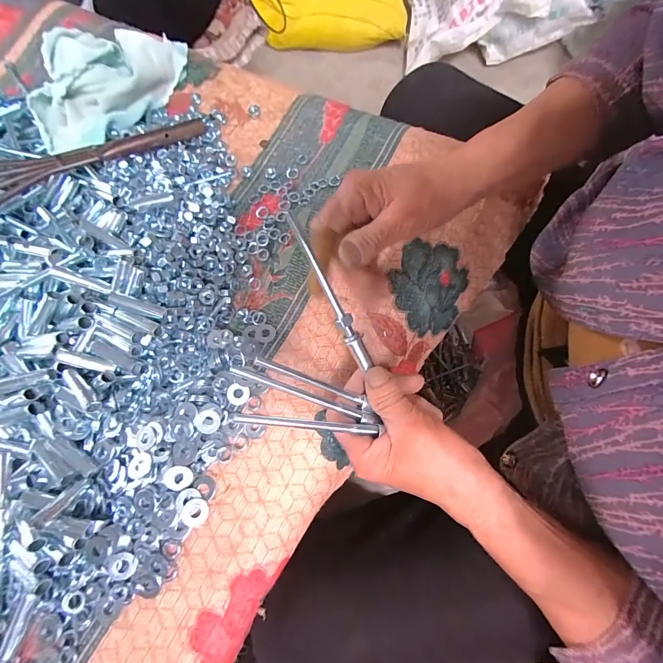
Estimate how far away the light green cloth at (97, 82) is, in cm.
38.0
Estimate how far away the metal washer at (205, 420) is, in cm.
28.1
